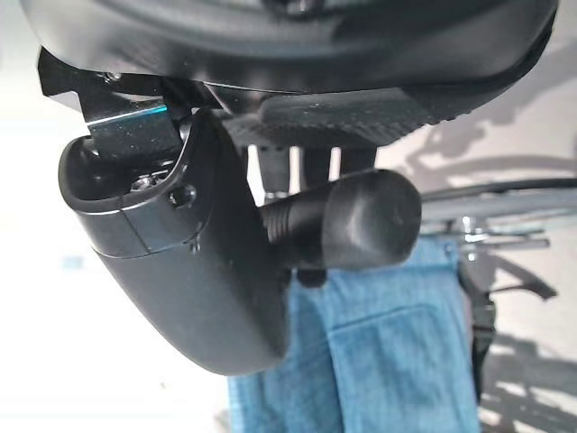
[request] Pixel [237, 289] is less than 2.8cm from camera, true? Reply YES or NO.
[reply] NO
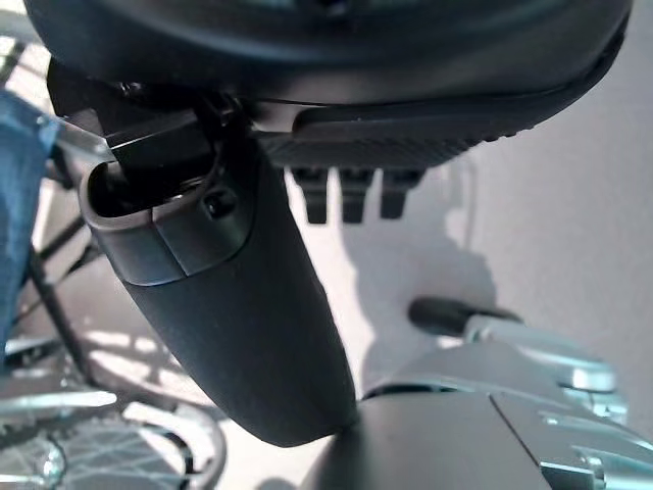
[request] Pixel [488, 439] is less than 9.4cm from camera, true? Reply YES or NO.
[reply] NO
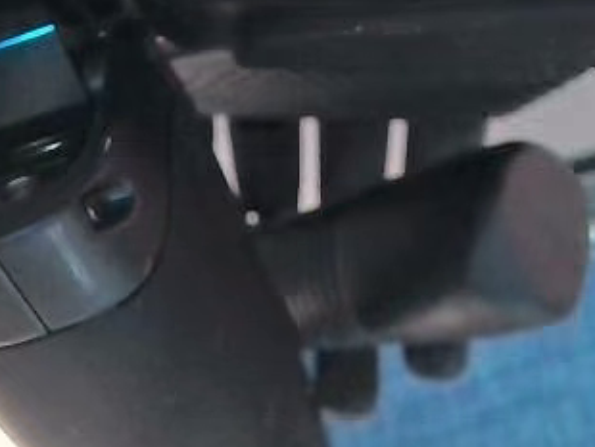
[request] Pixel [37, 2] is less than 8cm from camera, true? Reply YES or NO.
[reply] YES
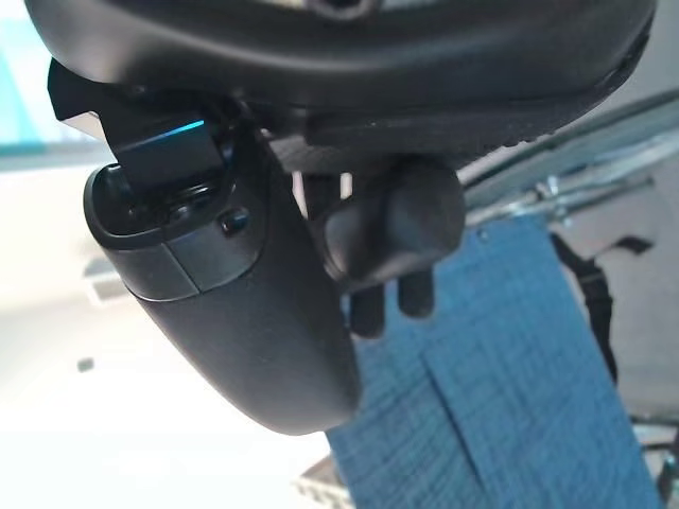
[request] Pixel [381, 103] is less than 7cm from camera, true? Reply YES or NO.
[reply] YES
